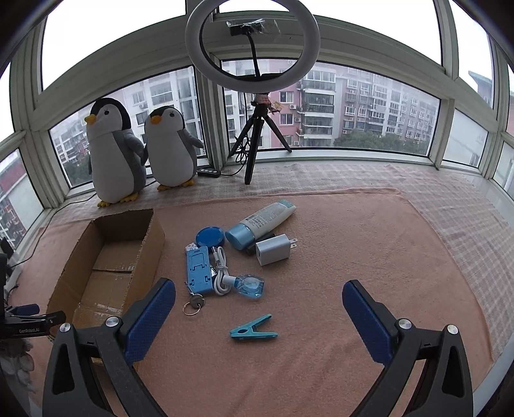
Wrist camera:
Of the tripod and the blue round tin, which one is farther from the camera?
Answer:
the tripod
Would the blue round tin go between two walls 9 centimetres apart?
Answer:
yes
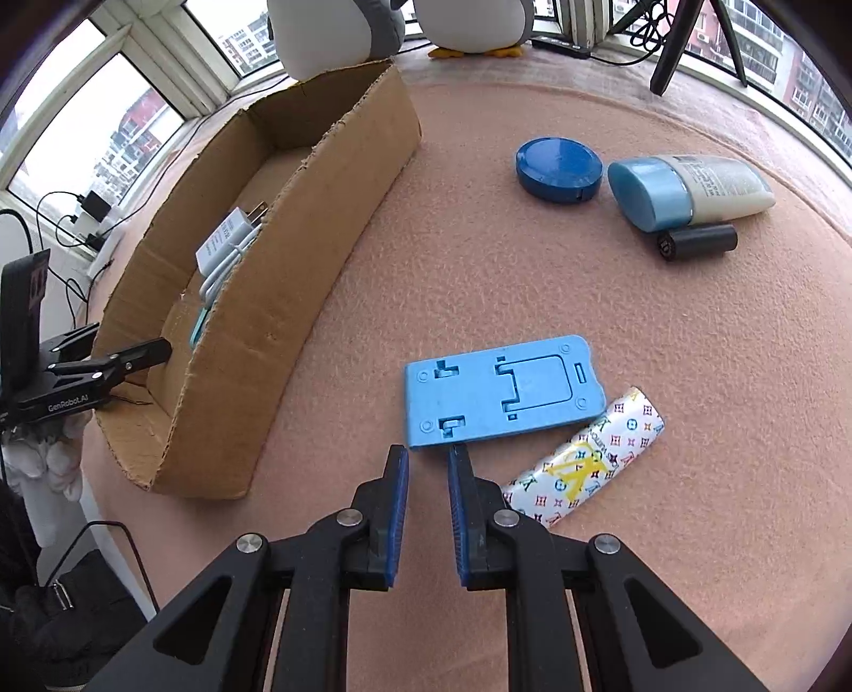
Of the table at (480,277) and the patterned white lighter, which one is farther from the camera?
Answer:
the table
